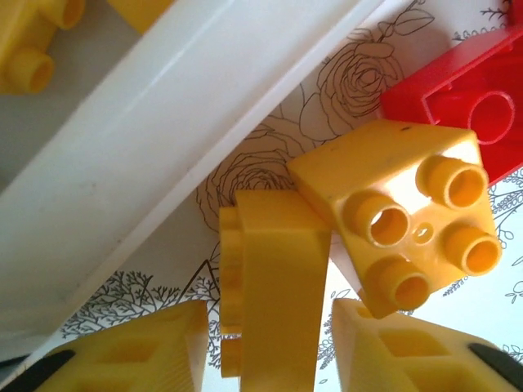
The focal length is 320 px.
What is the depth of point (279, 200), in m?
0.084
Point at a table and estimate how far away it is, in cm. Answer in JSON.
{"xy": [343, 90], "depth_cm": 9.2}
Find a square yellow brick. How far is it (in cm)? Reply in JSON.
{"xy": [400, 212], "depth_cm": 5.9}
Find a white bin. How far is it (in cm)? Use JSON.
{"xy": [164, 156], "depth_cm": 5.3}
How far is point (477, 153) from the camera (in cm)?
6.1
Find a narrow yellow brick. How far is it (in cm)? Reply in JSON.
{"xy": [274, 261], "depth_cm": 6.8}
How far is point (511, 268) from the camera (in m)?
0.122
